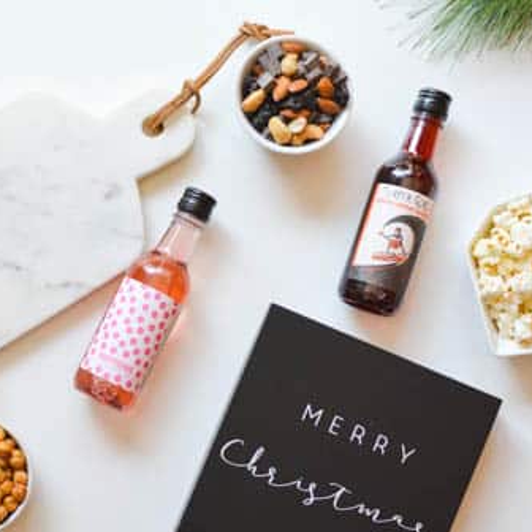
- The rosé mini bottle @ (143, 311) — depth, in cm? A rough figure will do. Leave out the unit.
= 108
- Tell me the distance between the red wine mini bottle @ (396, 214) and the rosé mini bottle @ (143, 311). Answer in cm. A rough figure will do. Leave out the unit.
= 21
- Estimate depth: the red wine mini bottle @ (396, 214). Answer in cm. A rough figure will do. Leave out the unit.
= 108
